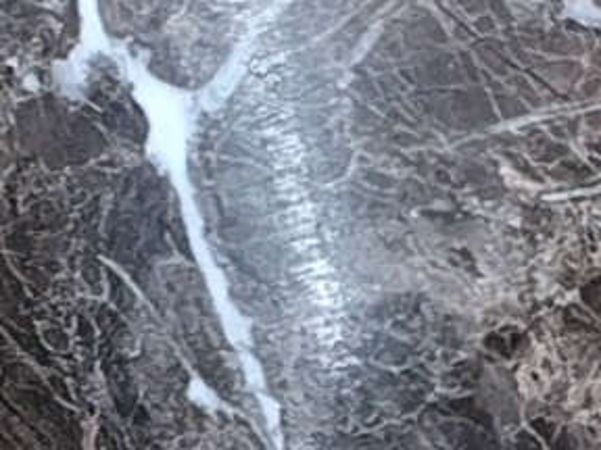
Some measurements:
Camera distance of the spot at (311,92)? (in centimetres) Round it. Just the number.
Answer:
13
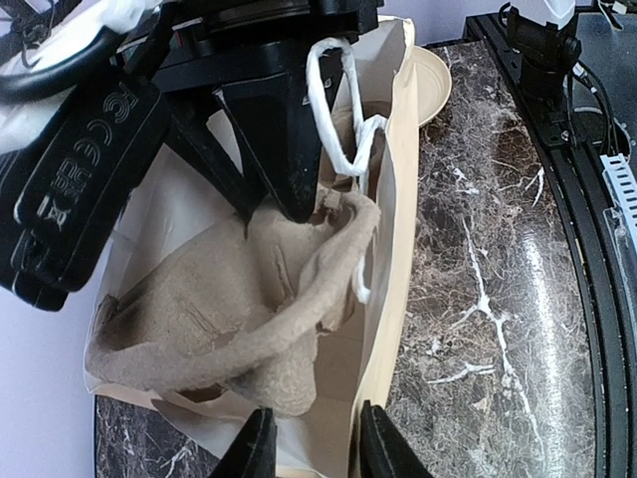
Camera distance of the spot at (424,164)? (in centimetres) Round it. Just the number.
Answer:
41
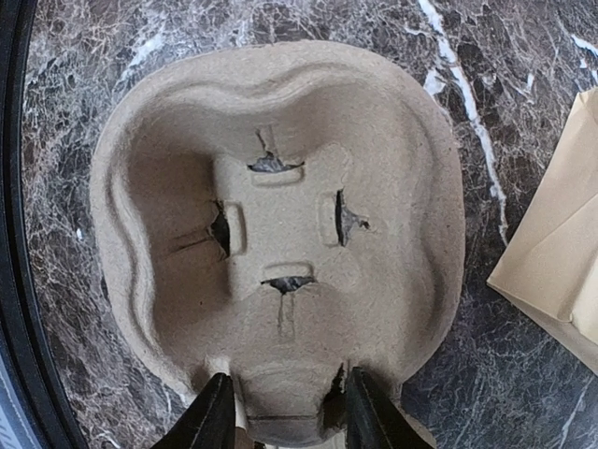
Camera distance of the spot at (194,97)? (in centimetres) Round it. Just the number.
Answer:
8
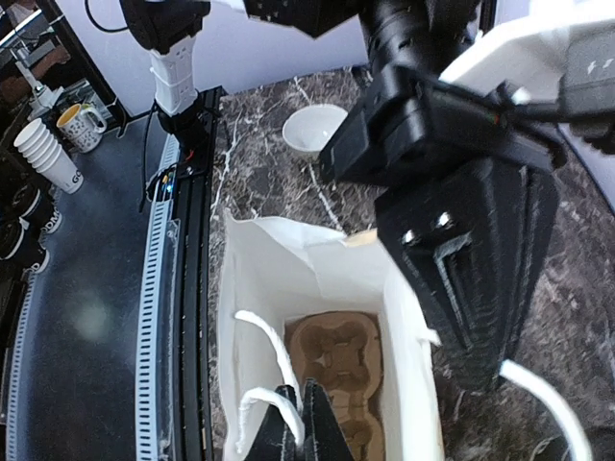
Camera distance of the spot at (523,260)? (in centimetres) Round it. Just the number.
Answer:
9
